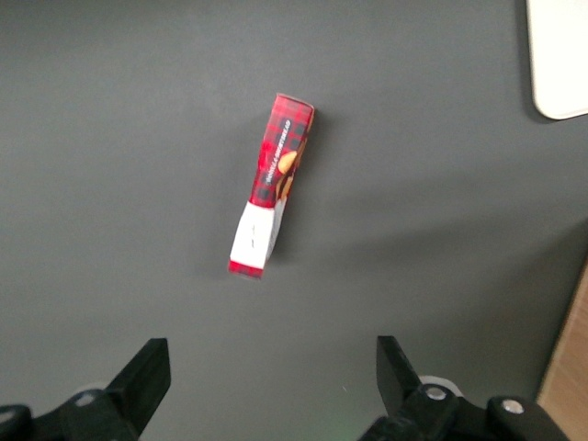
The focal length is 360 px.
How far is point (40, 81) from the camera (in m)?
0.466
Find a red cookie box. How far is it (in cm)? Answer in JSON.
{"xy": [274, 187], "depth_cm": 38.3}
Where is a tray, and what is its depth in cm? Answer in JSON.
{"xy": [560, 65], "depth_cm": 43.3}
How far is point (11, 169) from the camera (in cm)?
50.1
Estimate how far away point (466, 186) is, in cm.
47.9
